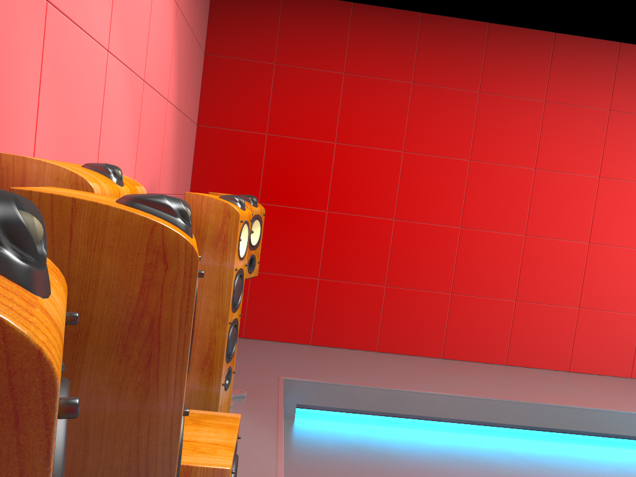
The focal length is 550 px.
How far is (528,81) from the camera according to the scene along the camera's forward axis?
4043mm

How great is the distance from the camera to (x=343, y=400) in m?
3.31

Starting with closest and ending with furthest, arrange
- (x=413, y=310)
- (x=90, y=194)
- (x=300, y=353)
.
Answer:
1. (x=90, y=194)
2. (x=300, y=353)
3. (x=413, y=310)

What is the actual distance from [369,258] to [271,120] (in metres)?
1.23

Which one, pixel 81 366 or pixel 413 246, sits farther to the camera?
pixel 413 246

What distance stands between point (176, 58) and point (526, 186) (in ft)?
8.64

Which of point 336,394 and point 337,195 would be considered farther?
point 337,195

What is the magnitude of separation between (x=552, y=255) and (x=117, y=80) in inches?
132

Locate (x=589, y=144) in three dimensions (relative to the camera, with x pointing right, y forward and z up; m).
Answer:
(2.03, 4.11, 0.70)

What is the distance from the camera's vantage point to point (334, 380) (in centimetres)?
335

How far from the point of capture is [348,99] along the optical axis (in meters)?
3.97

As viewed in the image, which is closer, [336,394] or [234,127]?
[336,394]

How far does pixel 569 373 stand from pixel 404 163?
204 cm

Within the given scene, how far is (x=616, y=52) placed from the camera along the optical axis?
407 cm

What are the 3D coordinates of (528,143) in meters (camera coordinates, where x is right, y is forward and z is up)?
(1.56, 4.08, 0.71)

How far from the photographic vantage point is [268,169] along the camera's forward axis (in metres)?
3.97

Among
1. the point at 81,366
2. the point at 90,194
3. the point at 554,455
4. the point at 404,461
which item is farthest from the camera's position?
the point at 554,455

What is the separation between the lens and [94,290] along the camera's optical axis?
0.69 meters

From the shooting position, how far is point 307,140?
397 cm

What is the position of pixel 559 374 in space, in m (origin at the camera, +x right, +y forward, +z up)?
(1.82, 4.14, -1.02)

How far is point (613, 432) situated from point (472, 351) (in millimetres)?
1054

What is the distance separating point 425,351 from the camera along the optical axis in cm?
415

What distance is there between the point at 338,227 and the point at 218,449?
8.67ft
